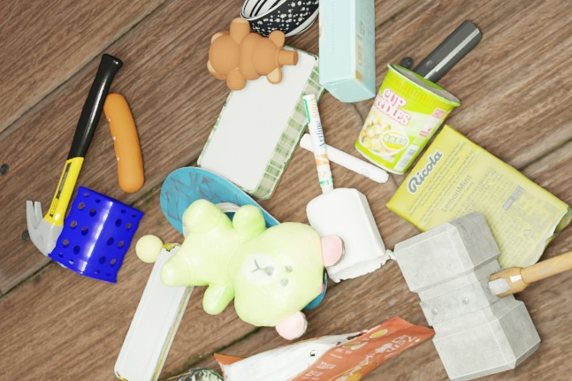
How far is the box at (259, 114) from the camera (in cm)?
110.4
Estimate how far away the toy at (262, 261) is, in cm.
98.4
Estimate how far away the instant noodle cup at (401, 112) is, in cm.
97.8
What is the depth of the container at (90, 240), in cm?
119.1
